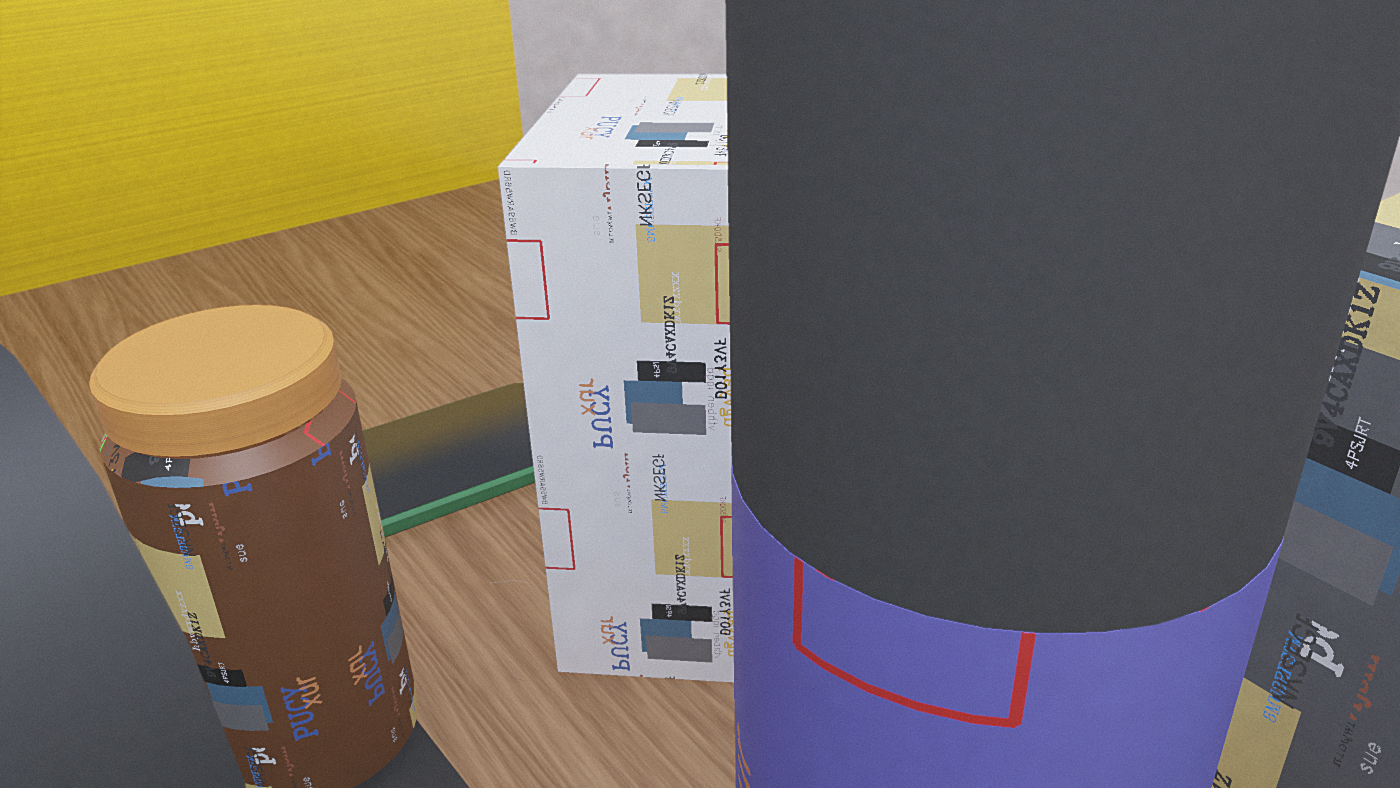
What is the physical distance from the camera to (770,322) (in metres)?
0.15

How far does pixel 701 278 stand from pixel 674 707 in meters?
0.14

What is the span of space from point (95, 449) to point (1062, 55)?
0.49 m

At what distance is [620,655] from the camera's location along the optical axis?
1.160 ft

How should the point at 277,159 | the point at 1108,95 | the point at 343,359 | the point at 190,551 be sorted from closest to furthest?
the point at 1108,95 → the point at 190,551 → the point at 343,359 → the point at 277,159

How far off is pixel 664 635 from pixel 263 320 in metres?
0.15

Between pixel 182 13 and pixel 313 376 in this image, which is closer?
pixel 313 376

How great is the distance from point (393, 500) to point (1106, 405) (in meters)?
0.35

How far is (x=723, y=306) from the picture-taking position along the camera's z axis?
0.29 meters

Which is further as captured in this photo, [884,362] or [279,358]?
[279,358]

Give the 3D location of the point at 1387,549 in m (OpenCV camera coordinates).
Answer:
(0.150, 0.034, 0.241)

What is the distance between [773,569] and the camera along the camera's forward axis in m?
0.17

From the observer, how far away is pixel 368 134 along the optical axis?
736 mm

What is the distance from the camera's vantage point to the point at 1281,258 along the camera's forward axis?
12.3cm

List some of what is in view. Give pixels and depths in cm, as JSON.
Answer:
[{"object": "box", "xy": [629, 369], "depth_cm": 30.1}]

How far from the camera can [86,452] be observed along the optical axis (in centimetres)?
48.8

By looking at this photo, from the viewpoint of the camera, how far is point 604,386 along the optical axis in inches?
12.00

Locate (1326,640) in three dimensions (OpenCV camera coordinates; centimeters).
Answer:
(14.8, 5.8, 26.0)
